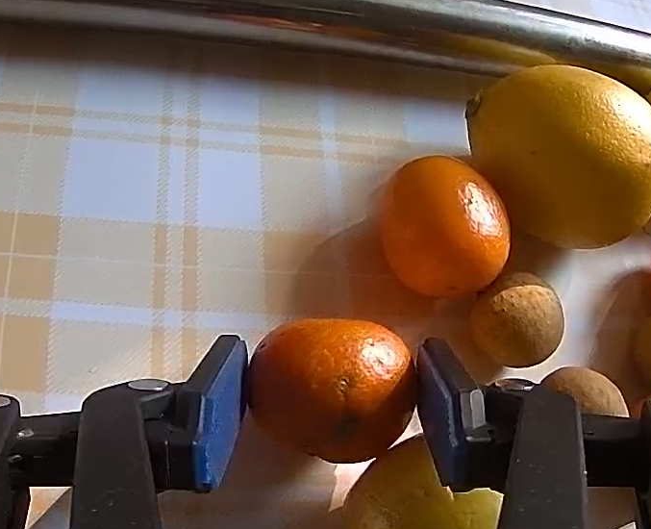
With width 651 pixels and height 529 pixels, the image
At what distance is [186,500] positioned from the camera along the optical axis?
165mm

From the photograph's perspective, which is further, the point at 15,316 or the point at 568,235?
the point at 568,235

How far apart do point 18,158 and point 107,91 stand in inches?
1.38

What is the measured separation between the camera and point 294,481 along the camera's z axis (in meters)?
0.175

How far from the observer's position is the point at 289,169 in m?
0.213

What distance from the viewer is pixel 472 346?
20.4cm

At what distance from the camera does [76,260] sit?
182mm

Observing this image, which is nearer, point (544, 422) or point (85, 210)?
point (544, 422)

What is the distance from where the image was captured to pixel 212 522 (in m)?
0.165

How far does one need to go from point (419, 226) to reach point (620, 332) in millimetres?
87

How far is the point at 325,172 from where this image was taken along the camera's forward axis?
216mm

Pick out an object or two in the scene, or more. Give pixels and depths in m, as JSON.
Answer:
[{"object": "big yellow citrus", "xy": [568, 154], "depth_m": 0.189}, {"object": "tangerine", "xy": [333, 385], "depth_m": 0.139}, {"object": "yellow fruit", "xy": [410, 505], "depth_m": 0.142}]

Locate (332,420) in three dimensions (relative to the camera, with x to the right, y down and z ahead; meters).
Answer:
(0.001, 0.031, 0.139)

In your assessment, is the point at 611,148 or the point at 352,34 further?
the point at 352,34

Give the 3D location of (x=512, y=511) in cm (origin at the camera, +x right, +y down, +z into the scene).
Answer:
(2.0, 2.7, 7.4)

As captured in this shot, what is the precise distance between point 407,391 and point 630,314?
11.7 centimetres

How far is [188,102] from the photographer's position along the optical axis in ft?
0.698

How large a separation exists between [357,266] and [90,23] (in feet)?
0.357
